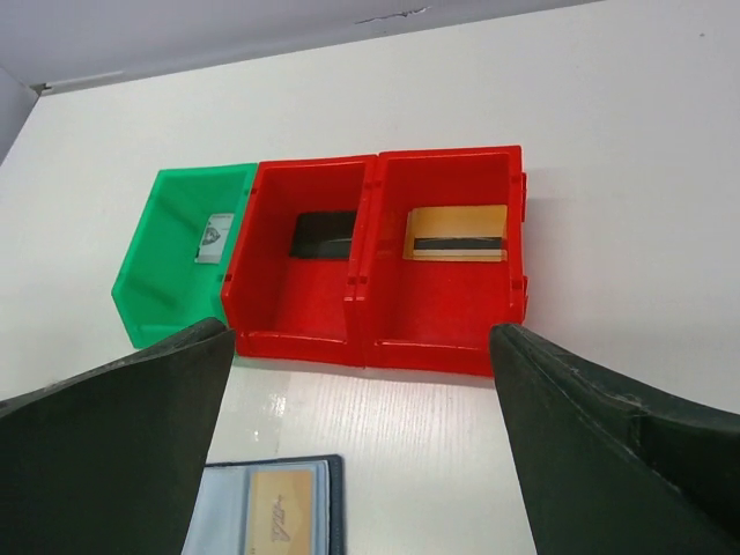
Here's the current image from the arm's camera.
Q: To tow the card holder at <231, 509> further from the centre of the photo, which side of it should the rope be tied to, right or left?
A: Left
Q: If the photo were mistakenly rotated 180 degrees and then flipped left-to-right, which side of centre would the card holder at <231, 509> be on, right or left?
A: Left
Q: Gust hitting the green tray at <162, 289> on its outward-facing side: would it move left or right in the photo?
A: Right
